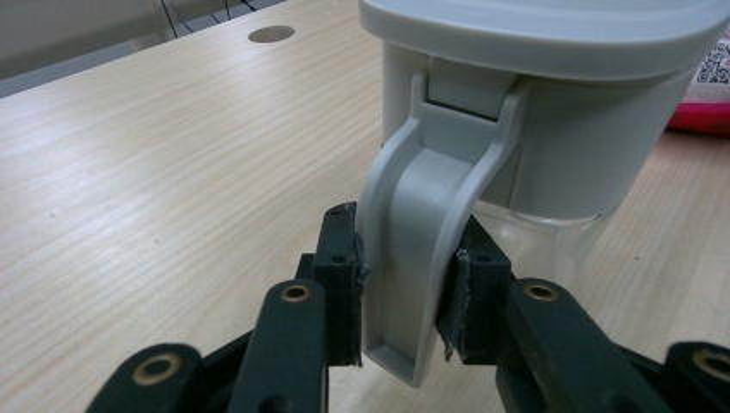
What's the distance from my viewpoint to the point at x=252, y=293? 16.1 centimeters
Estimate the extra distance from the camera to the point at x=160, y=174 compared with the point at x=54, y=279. 5.3 centimeters
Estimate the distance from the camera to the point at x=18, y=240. 19.2 centimeters
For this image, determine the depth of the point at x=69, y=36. 130.8 centimeters
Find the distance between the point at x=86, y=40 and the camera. 134.4 centimeters
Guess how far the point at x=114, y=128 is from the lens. 26.9 centimeters
